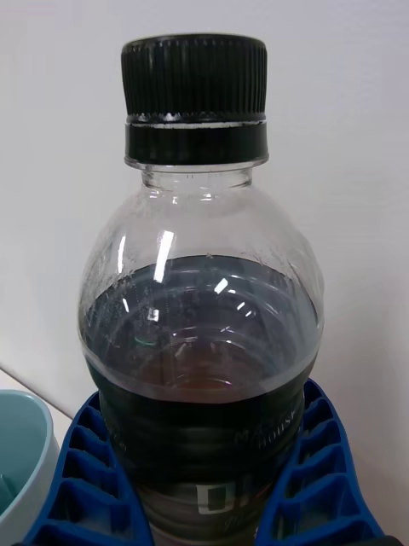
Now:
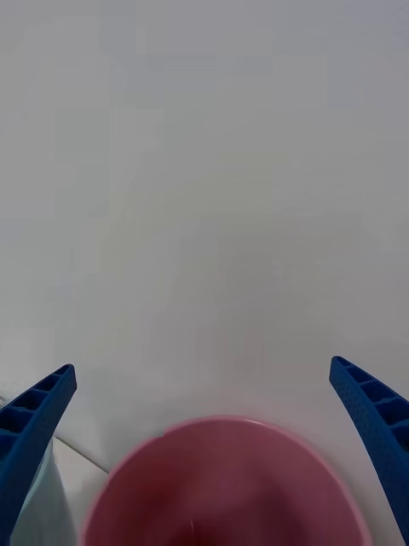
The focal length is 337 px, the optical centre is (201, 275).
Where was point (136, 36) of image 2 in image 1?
out of view
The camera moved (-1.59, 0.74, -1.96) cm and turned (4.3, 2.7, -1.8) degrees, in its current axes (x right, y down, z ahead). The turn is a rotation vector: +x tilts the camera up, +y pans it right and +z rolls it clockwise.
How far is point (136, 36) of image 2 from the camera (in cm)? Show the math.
In image 1: out of view, so can't triangulate
Estimated depth ≈ 21.5 cm
